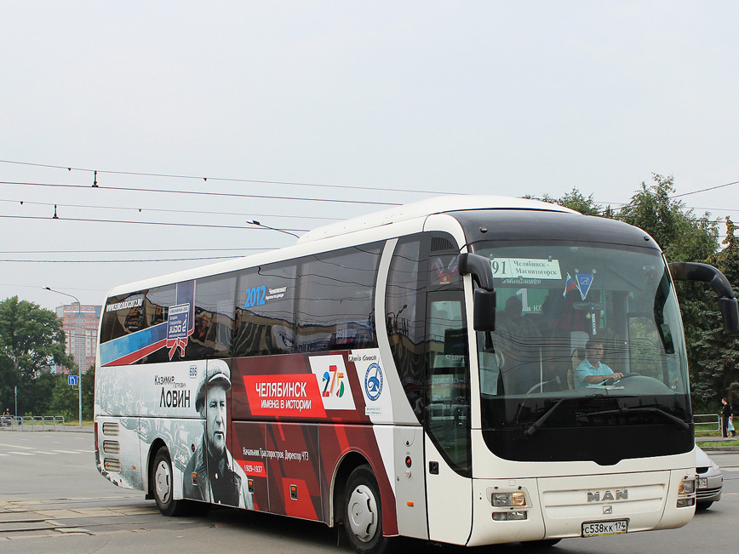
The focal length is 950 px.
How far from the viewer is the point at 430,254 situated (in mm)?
8688

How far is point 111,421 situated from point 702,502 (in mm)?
8950

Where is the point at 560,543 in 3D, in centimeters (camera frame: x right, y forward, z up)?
(213, 1049, -297)

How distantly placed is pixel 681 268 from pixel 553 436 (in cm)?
275

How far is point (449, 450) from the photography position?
26.5 feet

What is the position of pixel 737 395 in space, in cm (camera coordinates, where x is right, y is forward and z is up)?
(1765, 4483, -568)

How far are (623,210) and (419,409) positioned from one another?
49.6m

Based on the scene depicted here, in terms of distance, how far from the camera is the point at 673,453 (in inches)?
331

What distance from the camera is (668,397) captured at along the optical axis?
27.5 feet

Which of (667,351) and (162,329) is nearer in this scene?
(667,351)

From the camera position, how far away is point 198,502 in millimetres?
13459

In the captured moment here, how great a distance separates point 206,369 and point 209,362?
13 cm

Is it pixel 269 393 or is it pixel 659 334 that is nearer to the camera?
pixel 659 334

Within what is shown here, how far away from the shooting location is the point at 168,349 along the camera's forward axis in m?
13.4

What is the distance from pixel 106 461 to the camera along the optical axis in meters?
15.3

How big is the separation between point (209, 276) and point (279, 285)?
2.03m

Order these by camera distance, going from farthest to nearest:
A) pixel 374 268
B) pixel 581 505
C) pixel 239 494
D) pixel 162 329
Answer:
1. pixel 162 329
2. pixel 239 494
3. pixel 374 268
4. pixel 581 505

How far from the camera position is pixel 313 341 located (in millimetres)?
10173

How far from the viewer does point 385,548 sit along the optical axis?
29.4 ft

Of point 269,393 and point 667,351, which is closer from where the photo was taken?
point 667,351

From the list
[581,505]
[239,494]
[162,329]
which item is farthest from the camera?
[162,329]

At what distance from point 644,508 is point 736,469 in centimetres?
1336

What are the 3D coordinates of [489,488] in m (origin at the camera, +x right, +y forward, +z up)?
(0.98, 7.72, -1.73)
